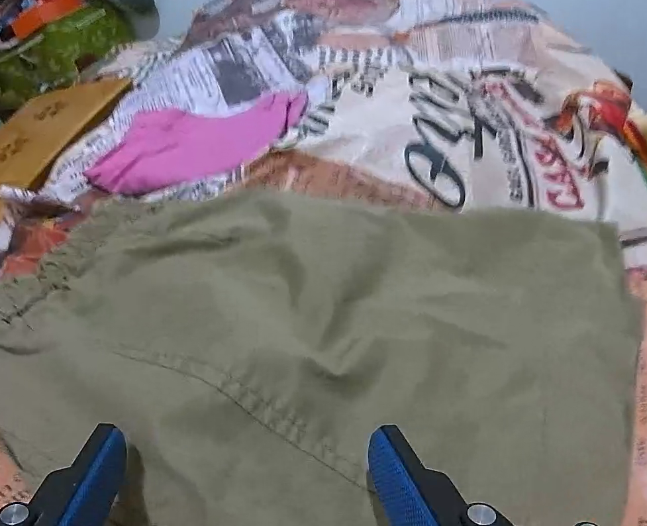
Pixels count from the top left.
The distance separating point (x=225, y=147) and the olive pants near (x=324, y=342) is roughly 0.31 meters.
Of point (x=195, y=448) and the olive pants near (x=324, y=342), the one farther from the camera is the olive pants near (x=324, y=342).
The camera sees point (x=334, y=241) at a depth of 0.22 meters.
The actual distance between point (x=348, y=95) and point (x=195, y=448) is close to 0.36 meters.
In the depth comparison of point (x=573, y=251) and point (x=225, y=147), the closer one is point (x=573, y=251).
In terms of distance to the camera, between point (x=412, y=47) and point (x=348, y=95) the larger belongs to point (x=412, y=47).
